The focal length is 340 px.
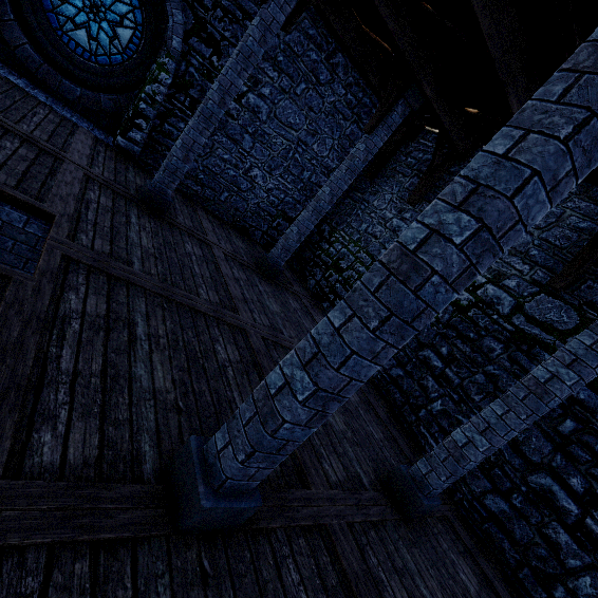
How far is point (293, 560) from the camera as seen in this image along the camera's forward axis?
8.91 feet

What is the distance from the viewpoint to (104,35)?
315 inches

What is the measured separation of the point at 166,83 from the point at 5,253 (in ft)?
19.0

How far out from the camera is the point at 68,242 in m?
3.94

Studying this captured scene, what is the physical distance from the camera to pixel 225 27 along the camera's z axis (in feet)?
26.1

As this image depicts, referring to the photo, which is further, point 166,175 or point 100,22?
point 100,22

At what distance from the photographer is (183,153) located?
6.55 metres

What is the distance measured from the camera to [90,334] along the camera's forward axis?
10.2 ft

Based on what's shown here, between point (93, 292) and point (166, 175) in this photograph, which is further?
point (166, 175)

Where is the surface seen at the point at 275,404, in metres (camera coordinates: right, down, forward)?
(-0.15, 0.67, 2.12)

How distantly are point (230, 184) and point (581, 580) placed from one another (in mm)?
10690

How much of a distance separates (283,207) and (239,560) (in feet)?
32.9

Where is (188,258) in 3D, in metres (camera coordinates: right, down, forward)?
(-2.06, -0.75, 6.22)

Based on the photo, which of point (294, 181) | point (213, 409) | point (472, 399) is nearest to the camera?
point (213, 409)

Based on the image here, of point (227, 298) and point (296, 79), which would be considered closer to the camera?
point (227, 298)

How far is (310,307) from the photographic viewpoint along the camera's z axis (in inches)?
366

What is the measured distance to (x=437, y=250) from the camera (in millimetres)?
1780

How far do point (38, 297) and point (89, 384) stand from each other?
3.30 feet

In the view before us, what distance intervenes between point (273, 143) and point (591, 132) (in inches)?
366

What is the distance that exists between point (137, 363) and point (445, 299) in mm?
2802

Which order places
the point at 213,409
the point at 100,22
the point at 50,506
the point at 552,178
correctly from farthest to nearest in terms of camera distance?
the point at 100,22 > the point at 213,409 > the point at 50,506 > the point at 552,178

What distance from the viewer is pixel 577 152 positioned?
1.63m

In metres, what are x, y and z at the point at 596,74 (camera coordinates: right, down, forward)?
(1.32, -1.00, 1.59)
